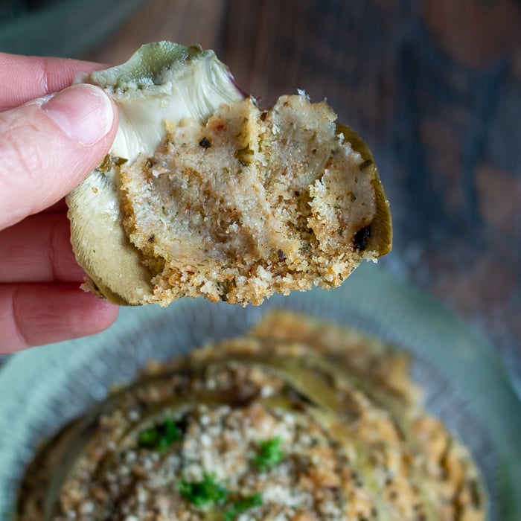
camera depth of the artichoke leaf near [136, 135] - 17.5 cm
